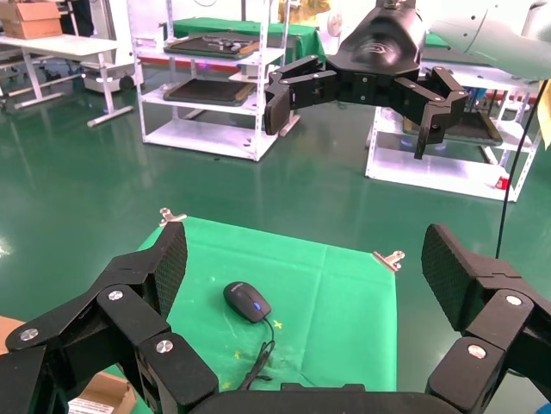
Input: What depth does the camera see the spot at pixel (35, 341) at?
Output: 91 mm
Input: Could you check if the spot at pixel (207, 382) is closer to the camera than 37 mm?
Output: no
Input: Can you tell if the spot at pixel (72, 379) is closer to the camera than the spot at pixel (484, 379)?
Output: no
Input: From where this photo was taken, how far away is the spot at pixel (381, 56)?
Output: 329 mm
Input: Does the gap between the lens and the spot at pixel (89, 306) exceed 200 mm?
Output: no
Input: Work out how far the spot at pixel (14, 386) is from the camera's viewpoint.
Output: 78 mm
